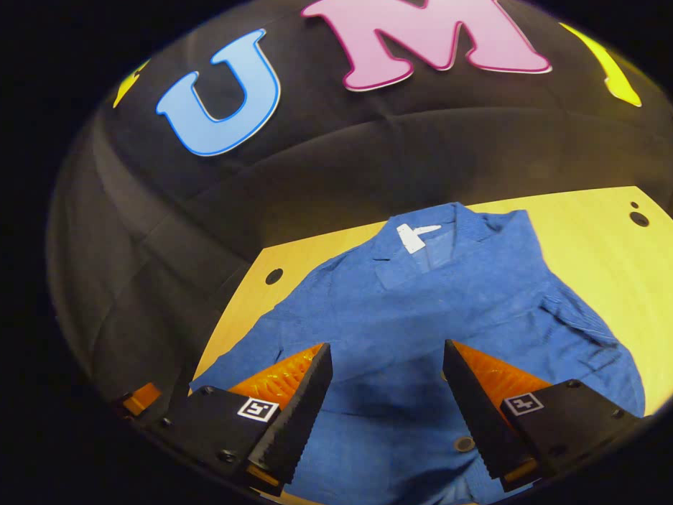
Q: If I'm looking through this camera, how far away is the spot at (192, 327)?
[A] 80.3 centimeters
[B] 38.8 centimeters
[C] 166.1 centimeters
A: [A]
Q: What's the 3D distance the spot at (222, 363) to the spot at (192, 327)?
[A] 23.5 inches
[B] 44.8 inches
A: [A]
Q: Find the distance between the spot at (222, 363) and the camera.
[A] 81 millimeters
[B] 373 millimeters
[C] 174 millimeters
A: [B]
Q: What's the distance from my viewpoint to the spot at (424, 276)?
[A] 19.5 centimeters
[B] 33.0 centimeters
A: [B]
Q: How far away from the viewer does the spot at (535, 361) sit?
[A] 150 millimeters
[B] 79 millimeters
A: [A]
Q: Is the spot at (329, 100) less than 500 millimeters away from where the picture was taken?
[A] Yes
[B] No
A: [A]
